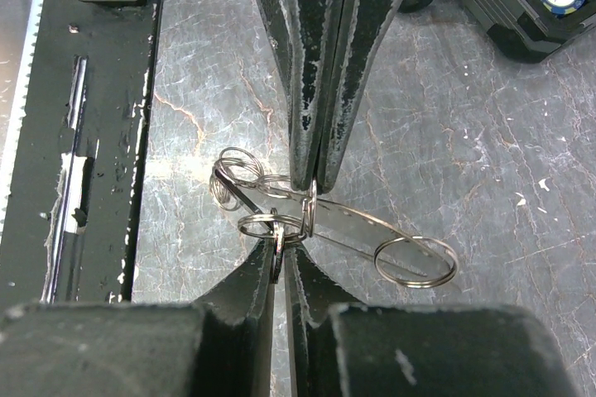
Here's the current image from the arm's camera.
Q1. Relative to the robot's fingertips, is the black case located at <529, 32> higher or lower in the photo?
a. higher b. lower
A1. a.

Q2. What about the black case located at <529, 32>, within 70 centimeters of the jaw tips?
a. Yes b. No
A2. a.

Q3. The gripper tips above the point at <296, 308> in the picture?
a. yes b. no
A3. a.

